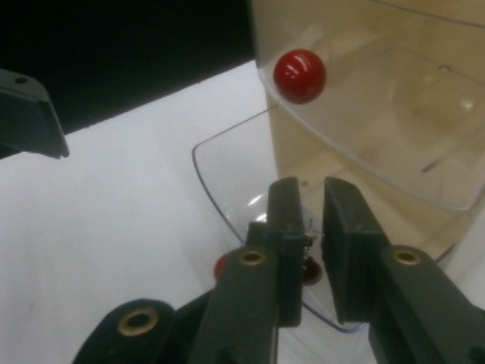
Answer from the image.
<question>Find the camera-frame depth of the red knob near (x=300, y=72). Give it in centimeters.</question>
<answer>10.3cm</answer>
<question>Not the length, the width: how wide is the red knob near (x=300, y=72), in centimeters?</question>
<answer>1.6cm</answer>
